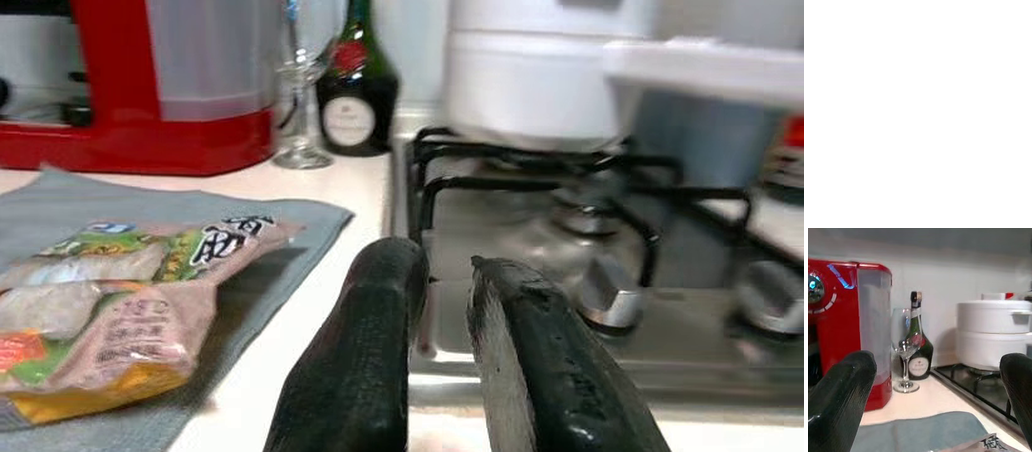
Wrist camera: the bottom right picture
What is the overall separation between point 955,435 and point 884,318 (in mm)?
247

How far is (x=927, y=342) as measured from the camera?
0.54 meters

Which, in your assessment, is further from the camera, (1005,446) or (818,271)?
(818,271)

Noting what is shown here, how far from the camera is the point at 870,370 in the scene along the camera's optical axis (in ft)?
0.29

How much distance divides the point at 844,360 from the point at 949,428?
0.939 feet

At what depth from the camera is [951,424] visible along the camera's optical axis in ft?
1.10

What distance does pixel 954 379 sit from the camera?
20.55 inches

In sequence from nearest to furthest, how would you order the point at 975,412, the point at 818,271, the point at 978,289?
the point at 818,271 → the point at 975,412 → the point at 978,289

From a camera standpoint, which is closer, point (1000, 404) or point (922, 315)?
point (1000, 404)

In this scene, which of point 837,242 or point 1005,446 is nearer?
point 1005,446

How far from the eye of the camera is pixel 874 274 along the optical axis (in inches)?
13.81

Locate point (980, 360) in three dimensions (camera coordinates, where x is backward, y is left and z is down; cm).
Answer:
(-46.8, -14.3, 5.0)

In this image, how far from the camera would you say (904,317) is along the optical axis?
1.780 feet

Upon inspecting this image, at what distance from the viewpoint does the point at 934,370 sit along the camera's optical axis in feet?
1.93

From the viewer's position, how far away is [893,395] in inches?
18.10

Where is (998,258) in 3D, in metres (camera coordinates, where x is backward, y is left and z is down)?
(-0.763, -0.303, -0.314)

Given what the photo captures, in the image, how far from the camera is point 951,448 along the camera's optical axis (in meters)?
0.27

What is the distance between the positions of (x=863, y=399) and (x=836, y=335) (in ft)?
0.94

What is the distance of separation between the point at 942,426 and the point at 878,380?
0.14 meters

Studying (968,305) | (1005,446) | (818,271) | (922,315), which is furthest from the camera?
(922,315)

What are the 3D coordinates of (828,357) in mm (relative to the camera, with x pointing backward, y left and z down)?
(-343, 157, 30)

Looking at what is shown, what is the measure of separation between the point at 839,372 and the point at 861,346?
298 mm

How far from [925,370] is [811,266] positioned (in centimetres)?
35.1
